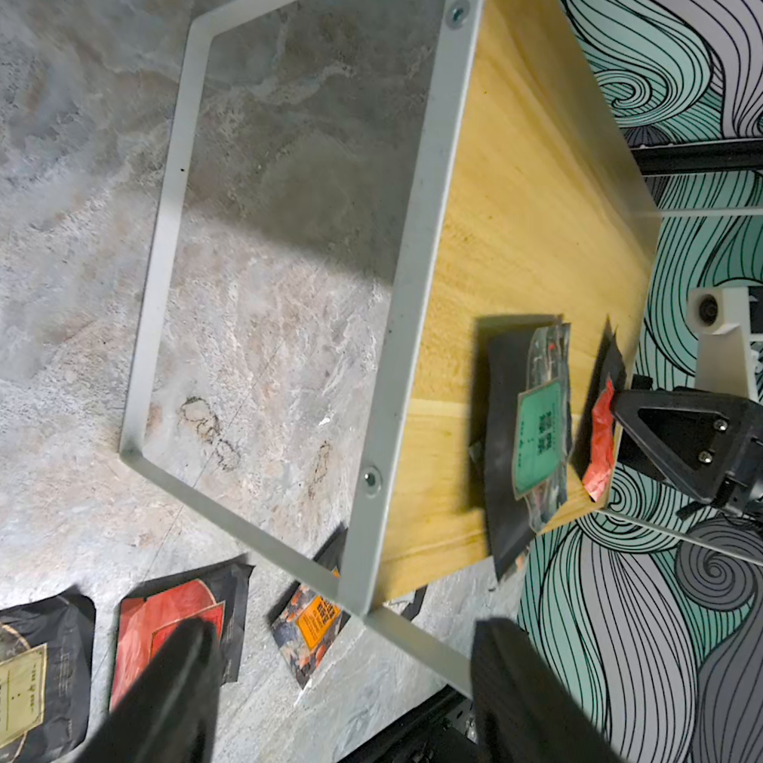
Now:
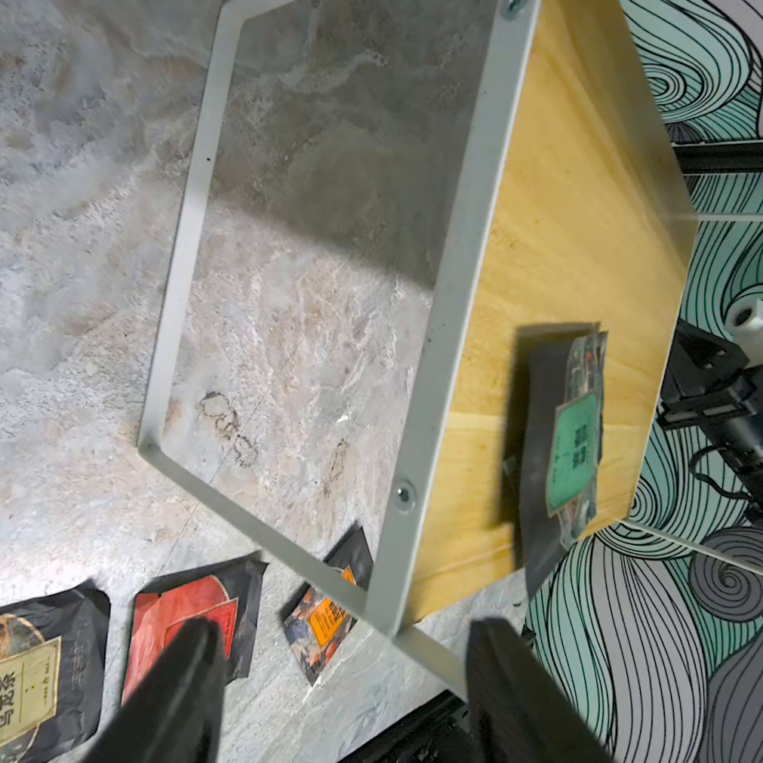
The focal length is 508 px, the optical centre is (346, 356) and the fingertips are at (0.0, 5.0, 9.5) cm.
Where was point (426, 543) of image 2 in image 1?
[393, 525]
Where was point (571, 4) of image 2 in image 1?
[513, 13]
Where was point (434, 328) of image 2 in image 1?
[394, 319]
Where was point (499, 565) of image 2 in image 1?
[472, 550]
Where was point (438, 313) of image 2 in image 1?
[397, 305]
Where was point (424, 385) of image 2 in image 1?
[385, 372]
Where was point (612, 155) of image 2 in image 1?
[565, 155]
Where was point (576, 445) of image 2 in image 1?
[541, 431]
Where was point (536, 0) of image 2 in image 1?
[478, 9]
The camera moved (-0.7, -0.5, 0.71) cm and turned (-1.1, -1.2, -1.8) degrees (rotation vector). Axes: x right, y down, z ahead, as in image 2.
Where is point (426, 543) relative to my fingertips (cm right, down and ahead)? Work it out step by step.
Same point in image 1: (393, 525)
Lens distortion: small
Corrected for the turn = (393, 525) rotated by (1.1, 1.2, 1.8) degrees = (398, 516)
Shift in x = 398 − 426 = -28 px
Pixels from centre = 398 − 346 = 52 px
Depth = (focal length × move right − pixels from centre × move ahead) ÷ shift = (508 × (-0.7) − 52 × 0.71) ÷ (-28) = (-355.6 − 36.92) ÷ (-28) = -392.52 ÷ (-28) = 14.0 cm
Right of the camera ≈ 2.2 cm
Down from the camera ≈ 4.8 cm
From the fingertips = (right, down, depth) − fingertips = (2.2, 4.8, 14.0) − (0.0, 5.0, 9.5) = (2.2, -0.2, 4.5) cm
Between the fingers? no
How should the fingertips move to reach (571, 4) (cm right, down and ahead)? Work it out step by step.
Same point in image 1: (513, 13)
Lens distortion: small
Corrected for the turn = (513, 13) rotated by (1.1, 1.2, 1.8) degrees = (538, 2)
Shift in x = 538 − 571 = -33 px
Pixels from centre = 538 − 346 = 192 px
Depth = (focal length × move right − pixels from centre × move ahead) ÷ shift = (508 × (-0.7) − 192 × 0.71) ÷ (-33) = (-355.6 − 136.32) ÷ (-33) = -491.92 ÷ (-33) = 14.9 cm
Right of the camera ≈ 6.6 cm
Down from the camera ≈ -9.7 cm
From the fingertips = (right, down, depth) − fingertips = (6.6, -9.7, 14.9) − (0.0, 5.0, 9.5) = (6.6, -14.7, 5.4) cm
Between the fingers? no
